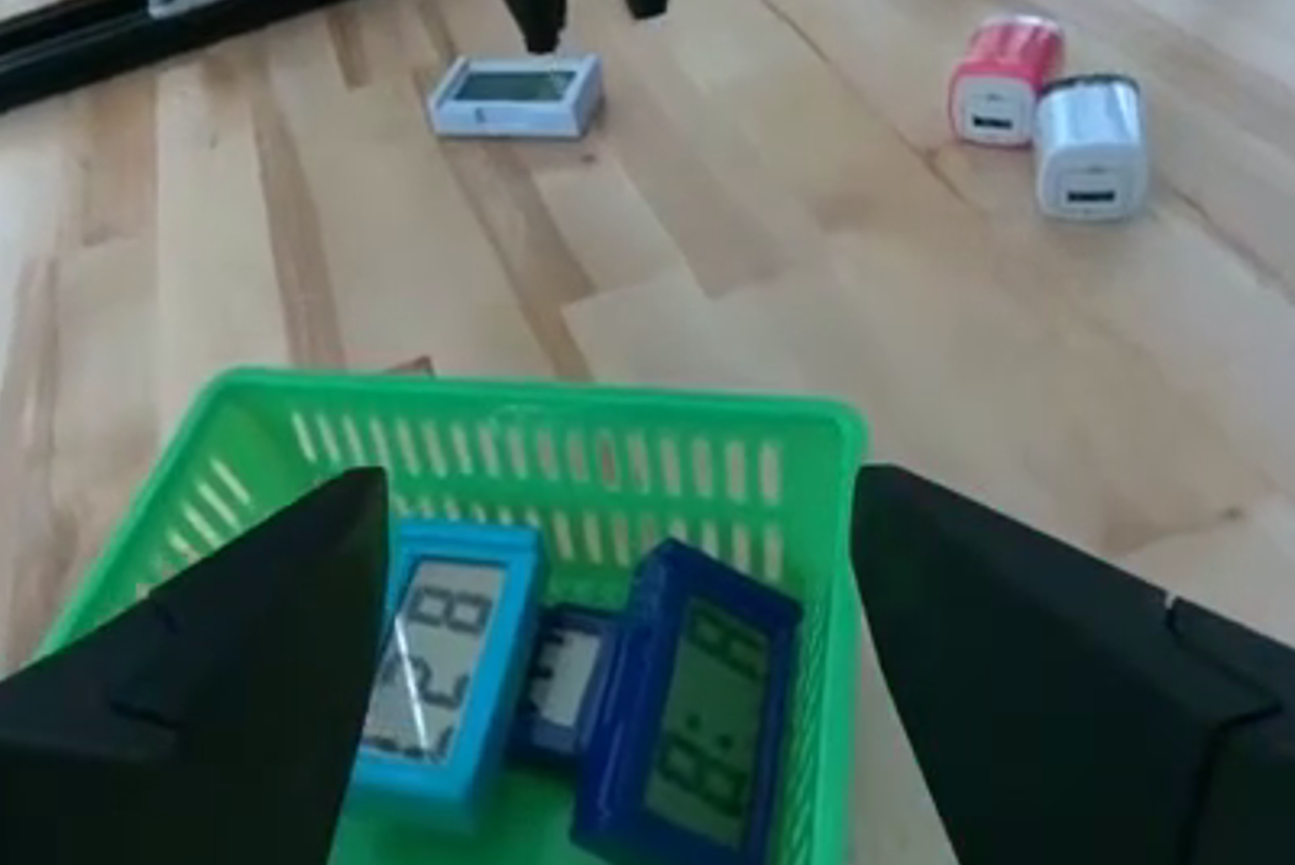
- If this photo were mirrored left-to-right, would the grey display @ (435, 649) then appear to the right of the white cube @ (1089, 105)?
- yes
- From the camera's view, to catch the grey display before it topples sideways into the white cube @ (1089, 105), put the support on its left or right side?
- right
